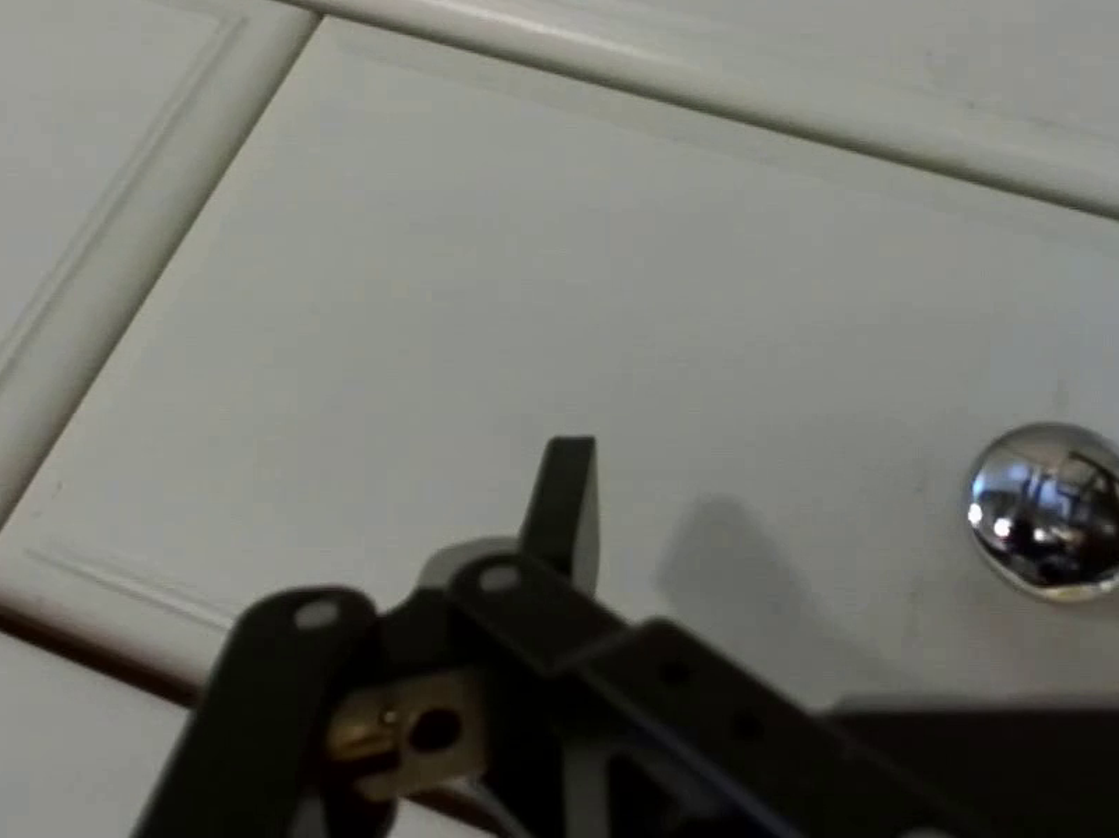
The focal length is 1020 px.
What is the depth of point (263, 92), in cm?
23.5
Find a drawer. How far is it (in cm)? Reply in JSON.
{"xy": [28, 81], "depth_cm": 23.8}
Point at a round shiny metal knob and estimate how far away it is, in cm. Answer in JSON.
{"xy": [1052, 500], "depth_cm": 17.0}
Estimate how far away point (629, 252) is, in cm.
21.3
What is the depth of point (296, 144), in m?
0.229
